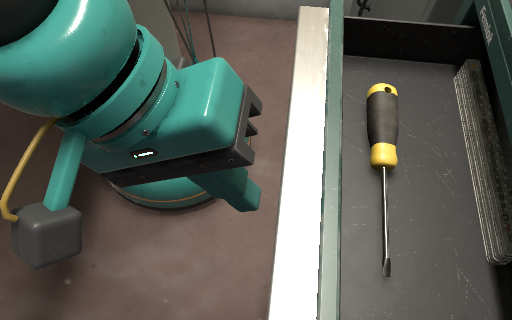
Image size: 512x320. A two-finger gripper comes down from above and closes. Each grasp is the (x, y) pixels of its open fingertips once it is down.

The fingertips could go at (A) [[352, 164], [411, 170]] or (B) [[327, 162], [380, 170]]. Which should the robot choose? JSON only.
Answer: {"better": "A", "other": "finger_hits_object"}

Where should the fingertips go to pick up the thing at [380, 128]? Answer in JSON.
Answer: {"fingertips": [[359, 174], [405, 178]]}

